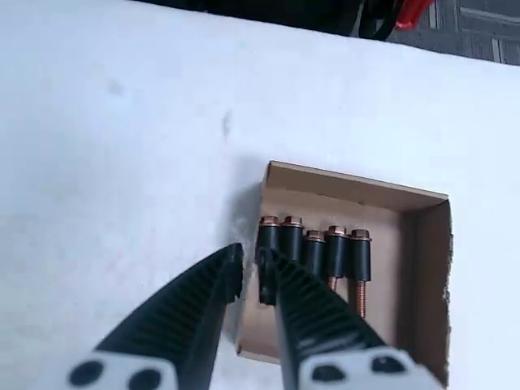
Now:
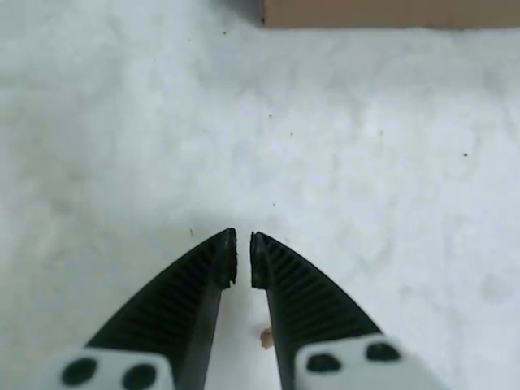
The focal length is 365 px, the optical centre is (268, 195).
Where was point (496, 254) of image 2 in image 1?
out of view
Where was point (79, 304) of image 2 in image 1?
out of view
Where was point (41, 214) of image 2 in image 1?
out of view
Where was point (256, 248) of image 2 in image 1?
on the gripper
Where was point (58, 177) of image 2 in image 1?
out of view
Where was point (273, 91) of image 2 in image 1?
[228, 374]
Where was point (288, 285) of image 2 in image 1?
on the gripper
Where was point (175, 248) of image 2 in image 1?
out of view
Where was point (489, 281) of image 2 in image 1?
out of view
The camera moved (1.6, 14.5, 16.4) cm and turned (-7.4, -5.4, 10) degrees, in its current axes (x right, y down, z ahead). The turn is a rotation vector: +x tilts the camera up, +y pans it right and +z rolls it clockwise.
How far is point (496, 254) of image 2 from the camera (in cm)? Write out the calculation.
Match in image 1: out of view, so can't triangulate
Depth ≈ 13.4 cm
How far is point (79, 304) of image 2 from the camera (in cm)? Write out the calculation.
Match in image 1: out of view, so can't triangulate
Depth ≈ 13.6 cm
